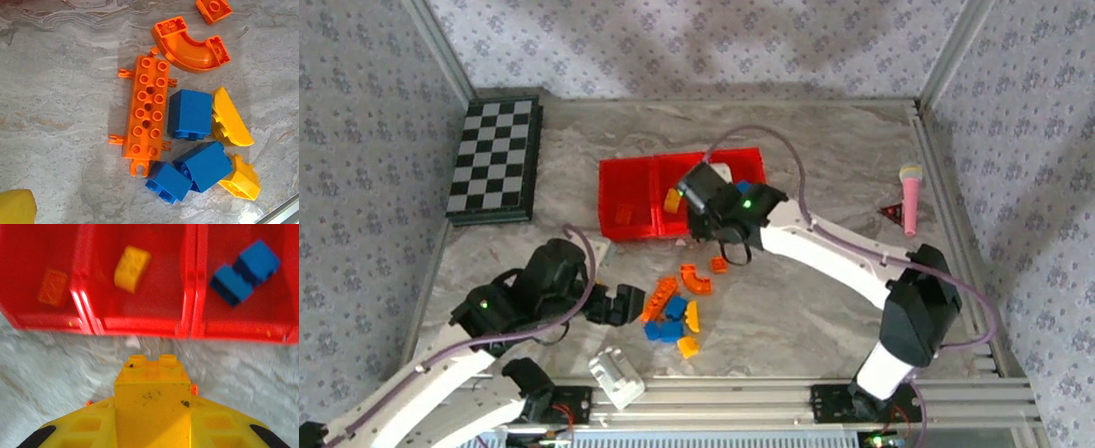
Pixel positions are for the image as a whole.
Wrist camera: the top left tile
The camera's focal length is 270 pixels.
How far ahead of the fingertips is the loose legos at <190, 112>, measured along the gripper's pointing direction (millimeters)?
149 millimeters.
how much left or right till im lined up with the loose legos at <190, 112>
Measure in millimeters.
Right by 20 millimeters.
